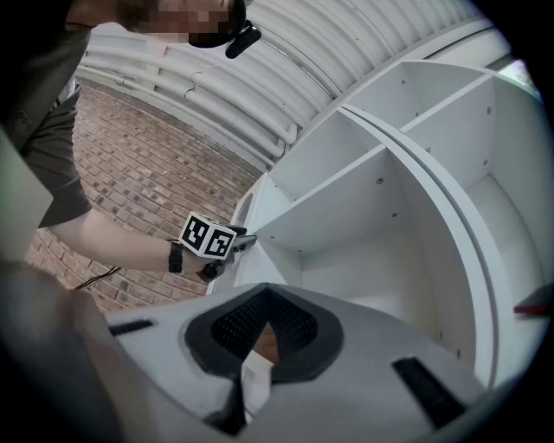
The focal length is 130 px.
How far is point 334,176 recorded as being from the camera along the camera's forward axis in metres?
0.221

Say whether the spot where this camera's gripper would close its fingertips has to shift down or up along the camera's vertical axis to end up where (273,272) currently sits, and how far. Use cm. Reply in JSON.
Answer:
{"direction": "down", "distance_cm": 11.1}

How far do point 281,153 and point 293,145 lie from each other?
0.651 ft

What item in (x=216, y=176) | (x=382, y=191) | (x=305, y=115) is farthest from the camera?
(x=305, y=115)

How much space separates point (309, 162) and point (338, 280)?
1.507ft

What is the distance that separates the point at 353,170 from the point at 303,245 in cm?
28.9

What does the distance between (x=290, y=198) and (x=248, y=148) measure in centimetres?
76.5

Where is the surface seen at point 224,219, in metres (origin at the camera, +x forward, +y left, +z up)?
(0.823, 0.317, 0.005)

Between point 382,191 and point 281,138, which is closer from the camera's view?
point 382,191

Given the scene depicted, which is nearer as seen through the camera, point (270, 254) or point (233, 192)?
point (270, 254)

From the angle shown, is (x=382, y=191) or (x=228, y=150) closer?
(x=382, y=191)

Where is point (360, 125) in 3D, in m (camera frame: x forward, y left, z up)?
(0.209, -0.183, 0.200)

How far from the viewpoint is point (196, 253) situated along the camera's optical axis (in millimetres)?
208

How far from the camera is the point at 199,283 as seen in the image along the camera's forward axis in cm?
57.7

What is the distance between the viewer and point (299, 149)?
1.563 feet

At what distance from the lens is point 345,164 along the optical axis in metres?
0.490

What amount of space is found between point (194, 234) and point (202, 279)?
0.446 feet

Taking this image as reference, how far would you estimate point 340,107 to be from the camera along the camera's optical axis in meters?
0.312

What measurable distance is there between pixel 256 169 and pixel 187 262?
3.889 ft

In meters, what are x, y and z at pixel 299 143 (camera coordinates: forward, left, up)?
(0.457, -0.102, 0.297)

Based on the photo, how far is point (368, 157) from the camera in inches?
6.80

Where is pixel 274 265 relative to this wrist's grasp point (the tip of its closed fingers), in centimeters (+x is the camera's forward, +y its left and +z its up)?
(30.4, -1.2, -9.3)

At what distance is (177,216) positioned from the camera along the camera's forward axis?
63.1 cm

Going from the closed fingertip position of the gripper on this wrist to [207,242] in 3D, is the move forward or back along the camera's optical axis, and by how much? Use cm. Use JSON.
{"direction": "forward", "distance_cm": 10.7}

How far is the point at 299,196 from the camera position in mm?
668

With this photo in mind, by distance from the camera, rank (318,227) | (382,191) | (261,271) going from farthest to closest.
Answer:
(261,271)
(318,227)
(382,191)

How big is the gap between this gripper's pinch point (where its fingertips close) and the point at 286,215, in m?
0.219
